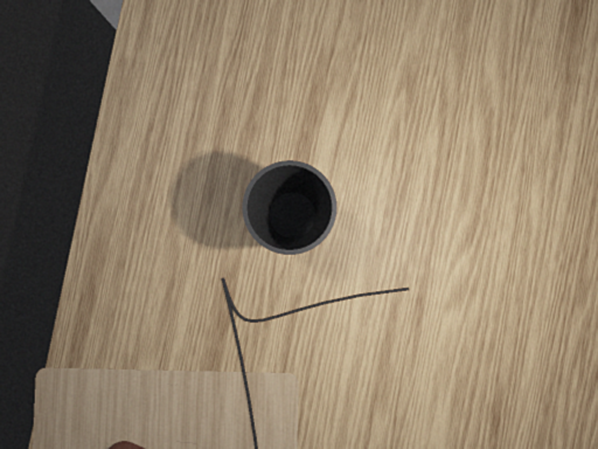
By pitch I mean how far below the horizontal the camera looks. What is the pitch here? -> about 89°
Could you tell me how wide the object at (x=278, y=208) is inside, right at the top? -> about 8.0 centimetres
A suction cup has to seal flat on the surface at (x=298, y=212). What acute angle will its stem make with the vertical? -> about 0°
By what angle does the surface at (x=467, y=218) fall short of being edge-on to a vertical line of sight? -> about 90°
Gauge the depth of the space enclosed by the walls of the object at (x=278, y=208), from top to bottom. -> about 13.7 centimetres
